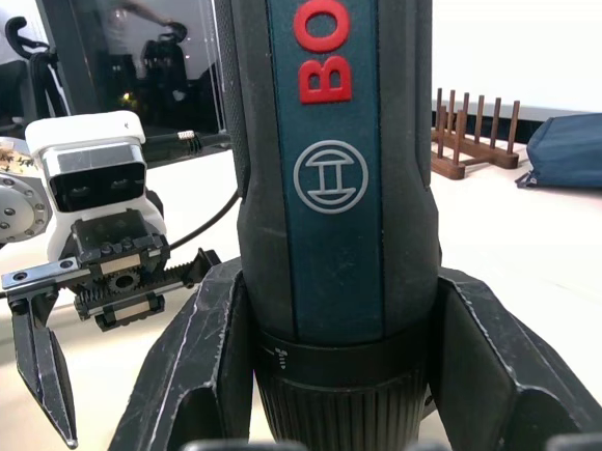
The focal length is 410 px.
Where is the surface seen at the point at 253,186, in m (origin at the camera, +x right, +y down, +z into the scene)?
(-0.008, -0.007, 0.068)

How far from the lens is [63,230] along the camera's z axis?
0.210m

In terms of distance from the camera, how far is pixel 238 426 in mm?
64

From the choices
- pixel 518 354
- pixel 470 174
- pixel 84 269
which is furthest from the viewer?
pixel 470 174

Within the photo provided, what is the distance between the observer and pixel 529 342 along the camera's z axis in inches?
2.41

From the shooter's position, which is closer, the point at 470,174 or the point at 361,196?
the point at 361,196

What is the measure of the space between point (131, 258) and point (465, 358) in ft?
0.604

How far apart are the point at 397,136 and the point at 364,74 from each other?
1.1cm

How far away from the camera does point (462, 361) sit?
69 mm

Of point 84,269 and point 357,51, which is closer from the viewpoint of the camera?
point 357,51

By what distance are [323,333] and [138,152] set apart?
15.2 centimetres

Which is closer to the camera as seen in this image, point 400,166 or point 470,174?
point 400,166

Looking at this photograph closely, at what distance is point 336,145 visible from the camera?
0.063m

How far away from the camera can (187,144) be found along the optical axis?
22.6 centimetres

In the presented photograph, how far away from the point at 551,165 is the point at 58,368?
1.798 ft

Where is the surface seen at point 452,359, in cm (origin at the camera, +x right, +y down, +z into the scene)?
(2.8, 2.4, 7.4)

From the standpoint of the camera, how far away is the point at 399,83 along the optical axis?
62 millimetres

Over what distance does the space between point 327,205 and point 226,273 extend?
27 millimetres

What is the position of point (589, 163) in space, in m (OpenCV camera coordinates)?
(0.345, -0.075, 0.478)

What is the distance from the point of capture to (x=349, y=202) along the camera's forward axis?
6.4cm

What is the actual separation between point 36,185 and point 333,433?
0.846ft

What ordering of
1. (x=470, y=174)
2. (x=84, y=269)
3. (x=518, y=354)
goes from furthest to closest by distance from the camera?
(x=470, y=174) → (x=84, y=269) → (x=518, y=354)

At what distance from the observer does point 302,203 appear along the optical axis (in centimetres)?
6.5
